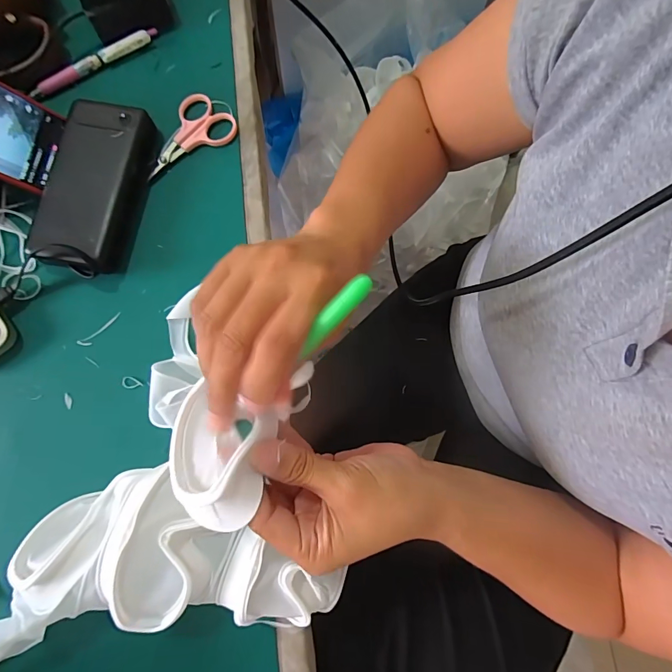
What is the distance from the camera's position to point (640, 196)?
19.1 centimetres

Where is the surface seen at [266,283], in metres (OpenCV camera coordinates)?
(-0.034, -0.026, 0.190)

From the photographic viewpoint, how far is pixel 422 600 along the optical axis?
358 mm

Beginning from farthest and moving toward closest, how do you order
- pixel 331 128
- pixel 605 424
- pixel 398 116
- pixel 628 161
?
pixel 331 128
pixel 398 116
pixel 605 424
pixel 628 161

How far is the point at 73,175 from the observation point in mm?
348

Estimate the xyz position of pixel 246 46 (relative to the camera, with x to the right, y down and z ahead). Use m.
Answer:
(-0.091, -0.295, 0.400)

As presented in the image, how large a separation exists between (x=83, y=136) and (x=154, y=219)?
9.4 cm

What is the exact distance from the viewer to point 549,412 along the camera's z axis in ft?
0.865

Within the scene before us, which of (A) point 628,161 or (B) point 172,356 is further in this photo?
(B) point 172,356

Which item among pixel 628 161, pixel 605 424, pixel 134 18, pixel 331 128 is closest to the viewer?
pixel 628 161

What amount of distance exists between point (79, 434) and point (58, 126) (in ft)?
0.922

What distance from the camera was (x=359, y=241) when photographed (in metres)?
0.259

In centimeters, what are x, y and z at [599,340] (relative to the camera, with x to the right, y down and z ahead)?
(15.0, 0.3, 22.3)

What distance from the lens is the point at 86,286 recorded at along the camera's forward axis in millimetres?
350

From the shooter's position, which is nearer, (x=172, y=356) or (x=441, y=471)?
(x=441, y=471)

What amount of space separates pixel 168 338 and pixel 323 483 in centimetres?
20.6

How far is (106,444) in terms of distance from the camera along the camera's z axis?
32.1 cm

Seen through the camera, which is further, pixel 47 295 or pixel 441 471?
pixel 47 295

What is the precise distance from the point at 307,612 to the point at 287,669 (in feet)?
0.239

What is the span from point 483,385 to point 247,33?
44.0cm

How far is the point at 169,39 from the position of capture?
39.9 centimetres

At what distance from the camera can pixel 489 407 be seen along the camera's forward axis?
41.0 cm

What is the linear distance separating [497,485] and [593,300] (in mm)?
147
